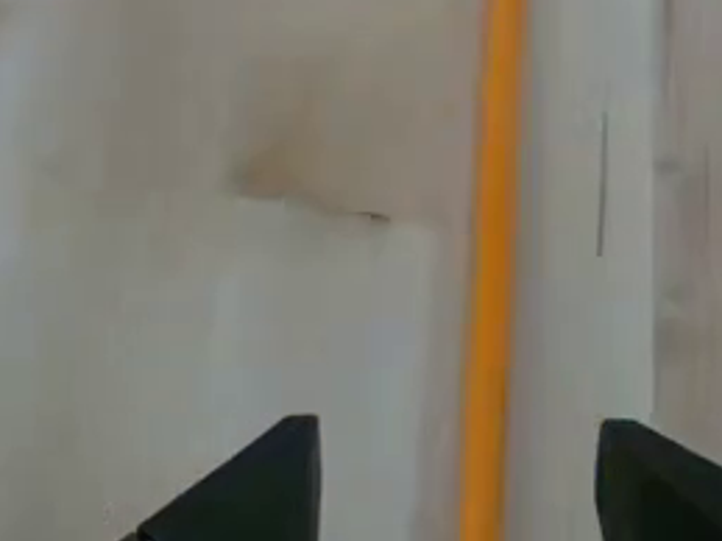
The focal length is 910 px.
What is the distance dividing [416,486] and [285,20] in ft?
0.358

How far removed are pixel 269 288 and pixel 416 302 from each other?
0.031m

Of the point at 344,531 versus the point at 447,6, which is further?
the point at 447,6

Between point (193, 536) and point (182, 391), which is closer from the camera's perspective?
point (193, 536)

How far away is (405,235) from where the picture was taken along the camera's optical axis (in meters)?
0.194

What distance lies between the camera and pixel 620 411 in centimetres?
18.6

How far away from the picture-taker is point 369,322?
185 mm

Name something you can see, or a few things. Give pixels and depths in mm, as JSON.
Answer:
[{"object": "pencil", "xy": [494, 266], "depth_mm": 190}]

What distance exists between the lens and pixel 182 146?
19.4cm

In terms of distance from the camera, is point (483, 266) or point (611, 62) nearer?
point (483, 266)

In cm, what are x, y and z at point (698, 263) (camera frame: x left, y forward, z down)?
(-7.6, 20.2, -0.1)

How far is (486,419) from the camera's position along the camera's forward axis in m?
0.178

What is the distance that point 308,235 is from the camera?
0.625 ft

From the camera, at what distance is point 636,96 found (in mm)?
217

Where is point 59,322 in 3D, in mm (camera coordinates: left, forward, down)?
(58, 176, 10)

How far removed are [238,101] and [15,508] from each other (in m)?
0.095

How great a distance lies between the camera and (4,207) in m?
0.183
